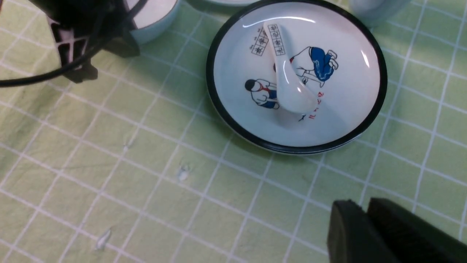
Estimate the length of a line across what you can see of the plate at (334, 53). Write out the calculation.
Physical span ~ 18.8 cm
Edges: (206, 77), (386, 77)
Span in pixels = 386 - 206 = 180 px
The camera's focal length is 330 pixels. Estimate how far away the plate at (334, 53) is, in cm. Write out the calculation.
Distance = focal length * physical span / span in pixels = 330 * 18.8 / 180 = 34.5 cm
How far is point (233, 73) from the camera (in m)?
0.37
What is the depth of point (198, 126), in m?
0.35
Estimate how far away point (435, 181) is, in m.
0.33
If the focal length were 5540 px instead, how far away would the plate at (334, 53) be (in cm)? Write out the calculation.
Distance = focal length * physical span / span in pixels = 5540 * 18.8 / 180 = 578.6 cm
